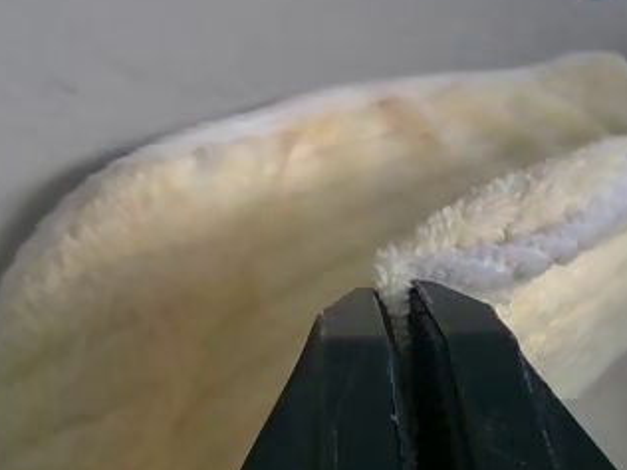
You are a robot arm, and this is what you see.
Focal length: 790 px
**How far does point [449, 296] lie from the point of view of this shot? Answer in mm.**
It's 91 millimetres away.

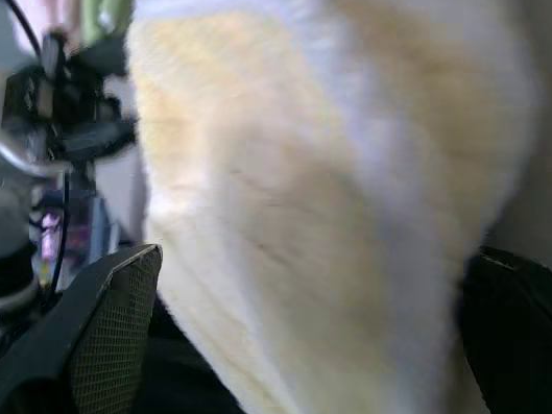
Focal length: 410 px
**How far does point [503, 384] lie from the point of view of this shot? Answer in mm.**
It's 74 millimetres away.

